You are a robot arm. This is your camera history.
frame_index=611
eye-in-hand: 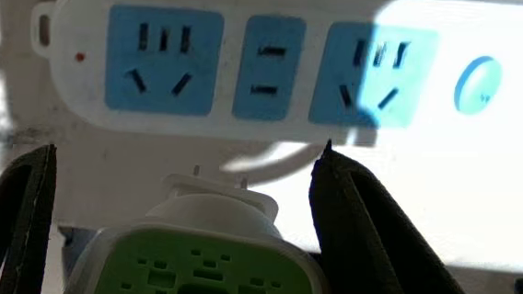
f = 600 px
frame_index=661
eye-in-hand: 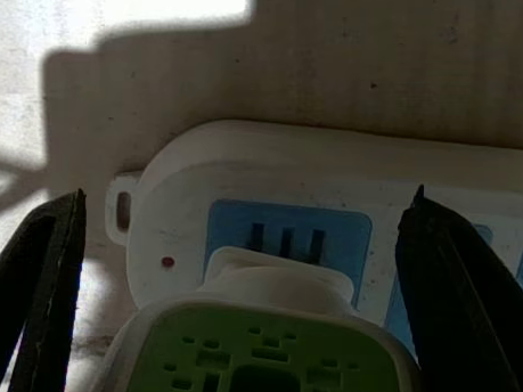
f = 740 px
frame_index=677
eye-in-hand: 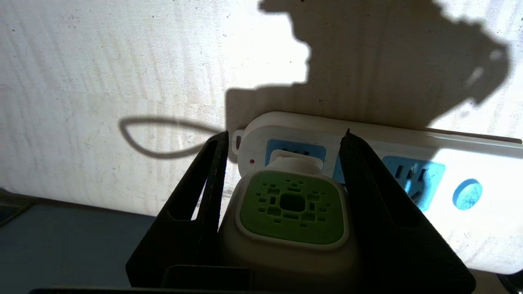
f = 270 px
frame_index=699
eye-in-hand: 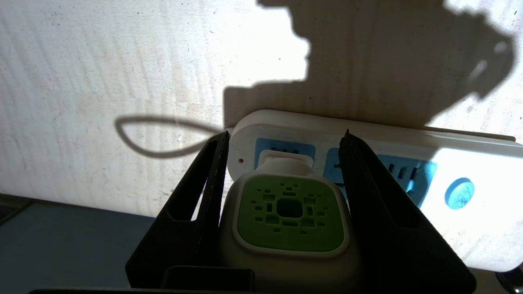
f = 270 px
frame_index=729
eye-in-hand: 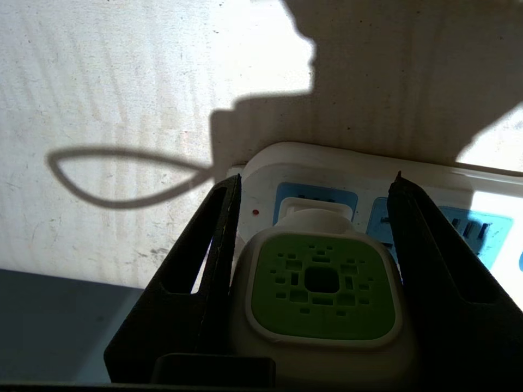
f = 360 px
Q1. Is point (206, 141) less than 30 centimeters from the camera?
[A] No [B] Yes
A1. B

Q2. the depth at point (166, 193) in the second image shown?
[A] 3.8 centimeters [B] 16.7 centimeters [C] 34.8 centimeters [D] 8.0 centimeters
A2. B

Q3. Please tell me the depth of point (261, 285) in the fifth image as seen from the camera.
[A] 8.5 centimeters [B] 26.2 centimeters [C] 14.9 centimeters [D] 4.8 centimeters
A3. A

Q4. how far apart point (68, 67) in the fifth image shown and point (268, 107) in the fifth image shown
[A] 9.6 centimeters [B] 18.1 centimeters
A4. A

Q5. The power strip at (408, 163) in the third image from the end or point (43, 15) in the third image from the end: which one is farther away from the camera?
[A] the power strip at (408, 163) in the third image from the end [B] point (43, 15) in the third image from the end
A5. B

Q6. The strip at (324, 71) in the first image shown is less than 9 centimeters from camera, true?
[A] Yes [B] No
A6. B

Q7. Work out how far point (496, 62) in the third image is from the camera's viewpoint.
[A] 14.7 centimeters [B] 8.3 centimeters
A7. A

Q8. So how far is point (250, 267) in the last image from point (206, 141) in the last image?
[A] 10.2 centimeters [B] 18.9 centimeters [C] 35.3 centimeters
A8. A

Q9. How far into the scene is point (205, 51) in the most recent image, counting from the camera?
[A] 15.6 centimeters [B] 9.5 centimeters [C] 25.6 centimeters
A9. A

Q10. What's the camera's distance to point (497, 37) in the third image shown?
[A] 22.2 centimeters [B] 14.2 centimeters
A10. B

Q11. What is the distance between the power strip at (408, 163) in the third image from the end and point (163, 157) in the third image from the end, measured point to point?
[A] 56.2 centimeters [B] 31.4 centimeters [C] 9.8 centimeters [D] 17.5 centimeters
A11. D

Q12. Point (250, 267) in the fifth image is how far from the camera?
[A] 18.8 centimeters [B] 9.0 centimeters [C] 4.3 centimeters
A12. B

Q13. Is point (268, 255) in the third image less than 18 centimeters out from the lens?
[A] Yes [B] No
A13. A

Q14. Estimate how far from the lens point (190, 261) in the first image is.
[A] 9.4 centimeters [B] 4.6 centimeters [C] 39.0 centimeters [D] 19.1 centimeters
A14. A

